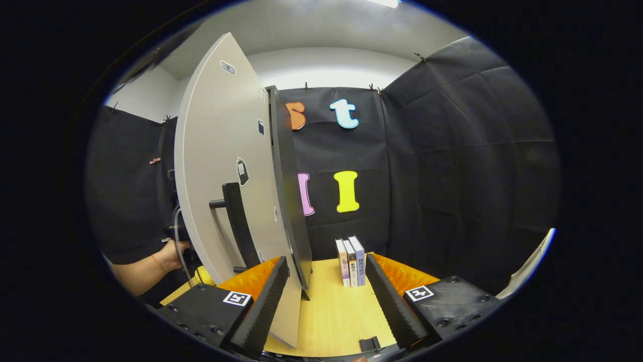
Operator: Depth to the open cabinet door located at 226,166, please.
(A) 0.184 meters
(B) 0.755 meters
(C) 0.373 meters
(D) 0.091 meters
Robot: (A) 0.184 meters
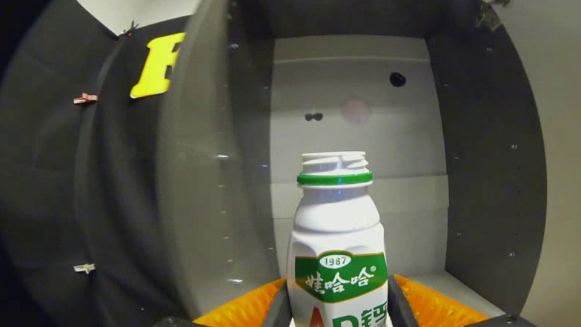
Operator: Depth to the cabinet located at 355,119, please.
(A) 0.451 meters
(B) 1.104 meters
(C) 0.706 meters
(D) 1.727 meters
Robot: (A) 0.451 meters
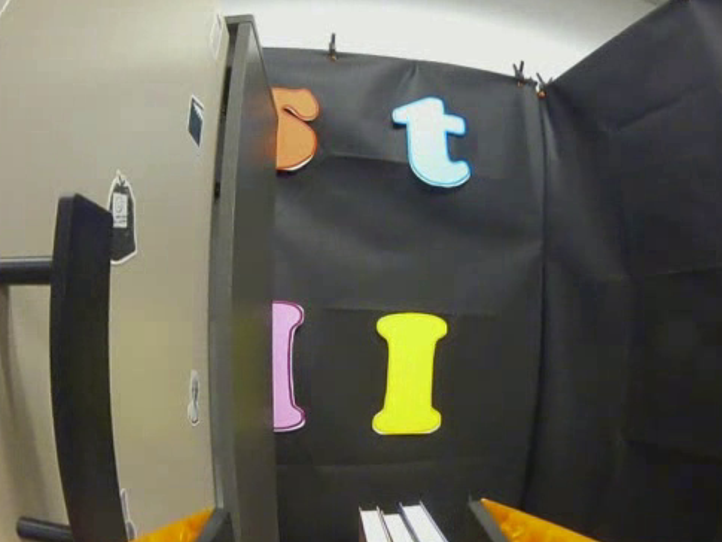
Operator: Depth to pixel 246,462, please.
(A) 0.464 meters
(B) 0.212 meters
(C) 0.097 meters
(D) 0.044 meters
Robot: (A) 0.464 meters
